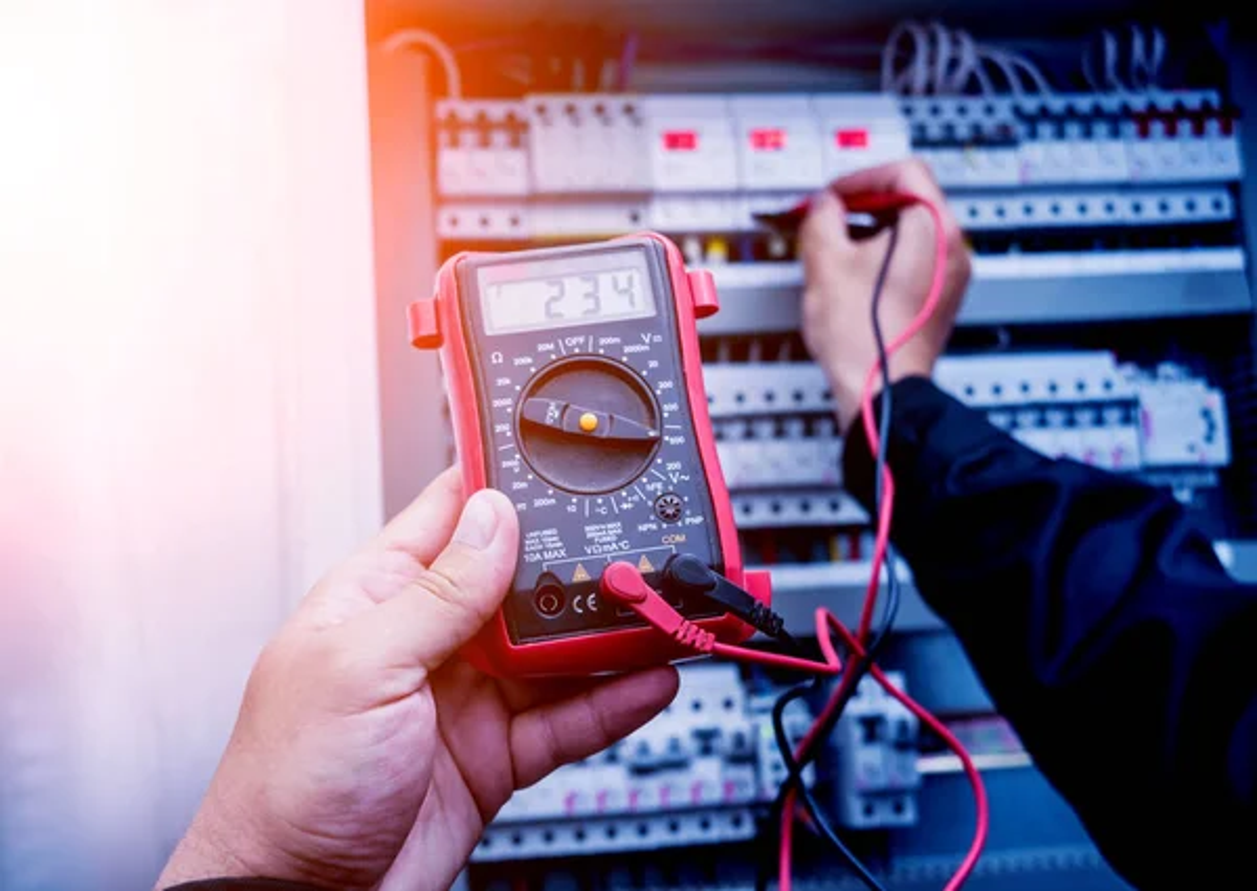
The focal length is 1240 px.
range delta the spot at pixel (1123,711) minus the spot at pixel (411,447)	-4.4 inches
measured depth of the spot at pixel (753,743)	19.3 inches
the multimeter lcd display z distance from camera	14.9 inches
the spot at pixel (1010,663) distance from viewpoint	16.3 inches
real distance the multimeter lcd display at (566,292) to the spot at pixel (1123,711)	8.5 inches
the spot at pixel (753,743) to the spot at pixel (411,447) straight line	7.1 inches
